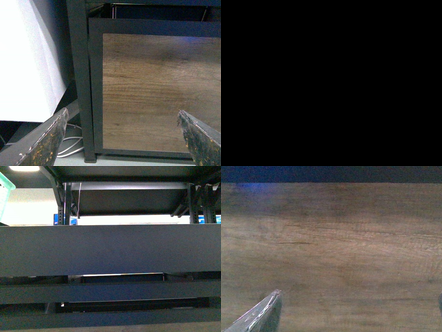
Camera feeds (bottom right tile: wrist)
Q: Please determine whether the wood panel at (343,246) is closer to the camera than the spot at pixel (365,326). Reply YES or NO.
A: YES
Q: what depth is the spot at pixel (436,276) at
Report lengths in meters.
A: 0.391 meters from the camera.
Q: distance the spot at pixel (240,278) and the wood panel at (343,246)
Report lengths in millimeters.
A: My estimate is 243 millimeters.
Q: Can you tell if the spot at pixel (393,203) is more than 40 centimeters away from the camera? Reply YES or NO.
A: NO
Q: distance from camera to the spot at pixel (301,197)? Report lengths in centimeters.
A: It's roughly 34.4 centimeters from the lens.
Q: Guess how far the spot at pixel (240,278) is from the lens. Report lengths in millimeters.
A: The camera is 434 millimeters from the spot at pixel (240,278).
